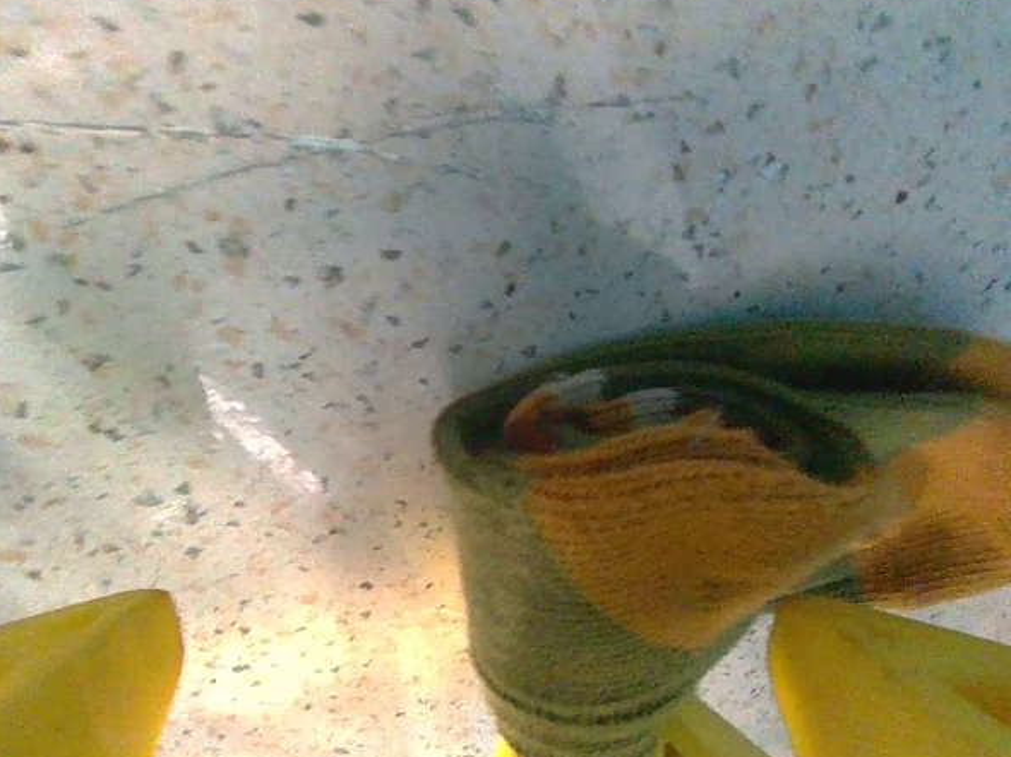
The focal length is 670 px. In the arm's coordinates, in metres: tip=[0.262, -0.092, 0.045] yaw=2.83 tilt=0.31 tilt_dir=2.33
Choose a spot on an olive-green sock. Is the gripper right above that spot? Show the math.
Olive-green sock: pixel (634, 542)
Spot straight below the gripper: (418, 459)
Offset right in the image ≈ 0.022 m
Offset up in the image ≈ 0.013 m, ignoring height (the point only appears below the landing spot because of the viewpoint)
Image right, in the arm's axes = (cos(yaw), sin(yaw)) = (cos(2.83), sin(2.83)) = (-0.952, 0.307)
Image up, in the arm's axes = (-sin(yaw), cos(yaw)) = (-0.307, -0.952)
Move = offset right · image right + offset up · image up = 0.022 · (-0.952, 0.307) + 0.013 · (-0.307, -0.952) = (-0.025, -0.006) m
New position = tip + move = (0.262, -0.092) + (-0.025, -0.006) = (0.237, -0.098) m
Length of the move = √((-0.025)² + (-0.006)²) = 0.026 m
Lined up (within 0.02 m)? 0.026 ≥ 0.02, so no
